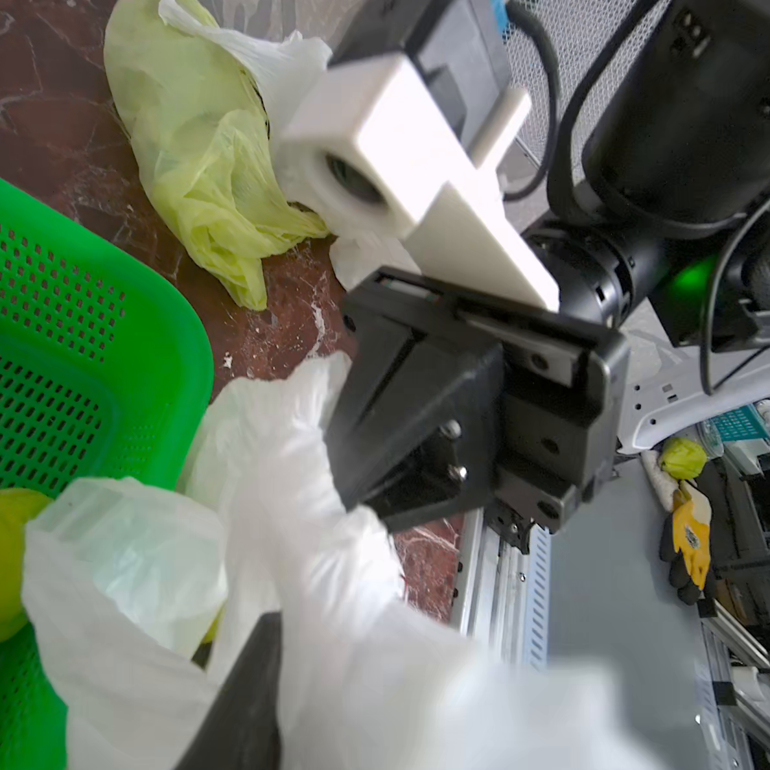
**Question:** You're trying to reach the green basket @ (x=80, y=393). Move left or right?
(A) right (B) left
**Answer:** B

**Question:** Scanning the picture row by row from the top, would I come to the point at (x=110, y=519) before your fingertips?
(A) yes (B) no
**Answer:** A

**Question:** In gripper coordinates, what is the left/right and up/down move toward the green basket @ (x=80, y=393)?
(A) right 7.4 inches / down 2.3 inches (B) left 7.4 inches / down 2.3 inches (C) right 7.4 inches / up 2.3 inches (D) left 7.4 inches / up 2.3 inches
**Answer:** B

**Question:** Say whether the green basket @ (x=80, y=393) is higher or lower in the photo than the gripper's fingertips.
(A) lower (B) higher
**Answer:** B

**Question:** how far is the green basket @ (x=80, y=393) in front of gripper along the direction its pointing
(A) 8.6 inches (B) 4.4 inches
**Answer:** A

